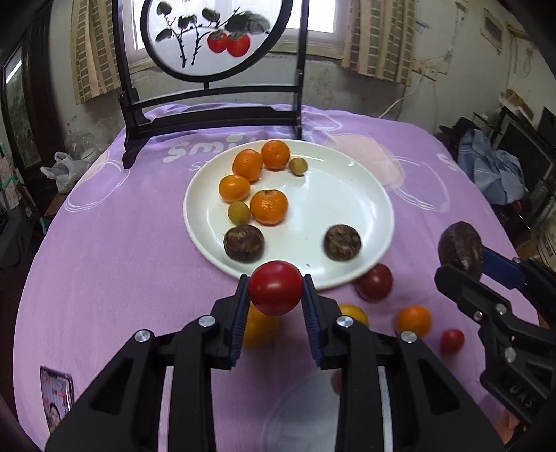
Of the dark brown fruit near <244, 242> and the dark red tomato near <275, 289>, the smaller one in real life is the dark red tomato.
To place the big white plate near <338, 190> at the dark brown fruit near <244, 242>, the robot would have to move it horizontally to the left in the image.
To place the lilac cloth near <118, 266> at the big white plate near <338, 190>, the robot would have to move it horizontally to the right in the image.
